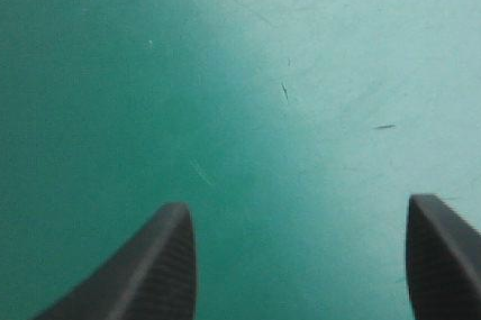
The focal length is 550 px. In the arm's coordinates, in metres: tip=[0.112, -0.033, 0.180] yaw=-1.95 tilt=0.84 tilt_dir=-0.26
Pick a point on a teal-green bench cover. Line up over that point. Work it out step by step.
Teal-green bench cover: pixel (444, 19)
Going straight down, the gripper lands at: (334, 300)
Error right in the picture ≈ 0.058 m
Error up in the picture ≈ 0.119 m
Picture right, in the arm's axes = (cos(yaw), sin(yaw)) = (cos(-1.95), sin(-1.95)) = (-0.370, -0.929)
Picture up, in the arm's axes = (-sin(yaw), cos(yaw)) = (0.929, -0.370)
Move = error right · picture right + error up · picture up = 0.058 · (-0.370, -0.929) + 0.119 · (0.929, -0.370) = (0.089, -0.098) m
Goal = tip + move = (0.112, -0.033) + (0.089, -0.098) = (0.201, -0.131) m
Length of the move = √(0.089² + (-0.098)²) = 0.132 m
Lined up before moving (within 0.02 m)? 0.132 ≥ 0.02, so no
